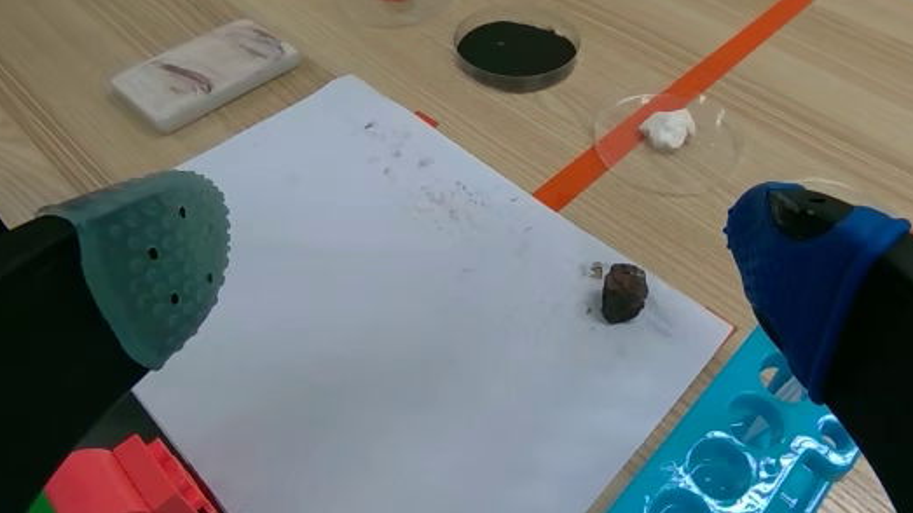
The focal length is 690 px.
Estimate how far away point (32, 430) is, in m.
0.079
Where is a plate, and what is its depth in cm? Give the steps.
Position in the image: (206, 70)
Opposite edges: (132, 108), (281, 40)
Apparent span = √((281 − 132)² + (108 − 40)²) = 164 px
Actual span ≈ 10.0 cm
Depth = focal length × actual span ÷ apparent span = 690 × 10.0 ÷ 164 = 42.1 cm
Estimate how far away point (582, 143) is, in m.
0.419
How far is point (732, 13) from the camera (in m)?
0.527
